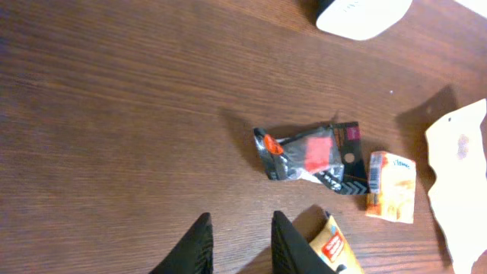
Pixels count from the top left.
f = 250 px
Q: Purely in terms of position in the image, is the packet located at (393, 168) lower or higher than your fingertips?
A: higher
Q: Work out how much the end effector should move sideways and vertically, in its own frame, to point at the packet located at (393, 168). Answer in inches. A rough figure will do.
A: 6 in to the right and 3 in down
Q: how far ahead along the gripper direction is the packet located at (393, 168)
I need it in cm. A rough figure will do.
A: 16 cm
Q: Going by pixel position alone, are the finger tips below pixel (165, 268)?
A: no
